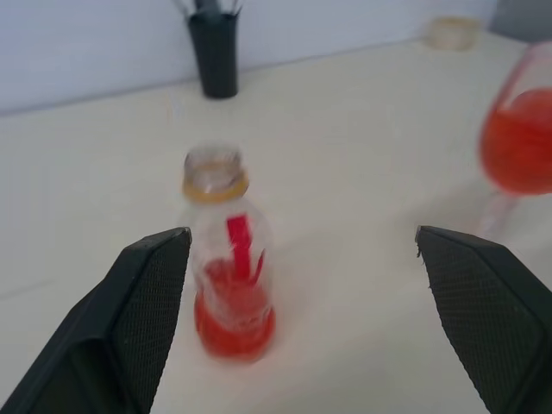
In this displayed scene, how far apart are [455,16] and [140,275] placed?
3.250 feet

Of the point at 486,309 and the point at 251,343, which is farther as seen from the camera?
the point at 251,343

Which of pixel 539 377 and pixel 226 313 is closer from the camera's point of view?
pixel 539 377

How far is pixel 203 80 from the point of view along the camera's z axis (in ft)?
1.864

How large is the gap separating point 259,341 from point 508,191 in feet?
0.668

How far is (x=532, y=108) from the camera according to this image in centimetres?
19.7

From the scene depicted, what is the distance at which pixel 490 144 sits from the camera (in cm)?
21.8

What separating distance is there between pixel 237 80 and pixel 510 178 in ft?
1.566

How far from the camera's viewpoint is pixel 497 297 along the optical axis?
0.222 ft

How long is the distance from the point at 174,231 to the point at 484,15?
3.464 feet

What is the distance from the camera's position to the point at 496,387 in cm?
6.9

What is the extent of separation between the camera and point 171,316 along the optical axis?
0.279 feet

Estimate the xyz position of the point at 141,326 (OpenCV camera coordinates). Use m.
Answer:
(-0.028, 0.024, 0.067)

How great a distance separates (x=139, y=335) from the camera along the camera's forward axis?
0.219ft

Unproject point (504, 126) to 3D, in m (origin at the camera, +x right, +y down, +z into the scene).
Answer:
(0.138, -0.049, 0.207)

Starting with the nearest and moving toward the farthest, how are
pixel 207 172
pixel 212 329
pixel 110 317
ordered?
pixel 110 317
pixel 207 172
pixel 212 329

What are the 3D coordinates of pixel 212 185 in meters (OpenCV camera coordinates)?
(-0.032, -0.009, 0.161)

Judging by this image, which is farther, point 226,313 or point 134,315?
point 226,313

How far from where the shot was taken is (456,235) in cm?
8.7

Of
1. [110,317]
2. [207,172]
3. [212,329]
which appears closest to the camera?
[110,317]

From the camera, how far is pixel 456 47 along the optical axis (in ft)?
2.536

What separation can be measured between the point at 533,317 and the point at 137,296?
0.074 meters

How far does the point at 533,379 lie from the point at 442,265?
3.4cm
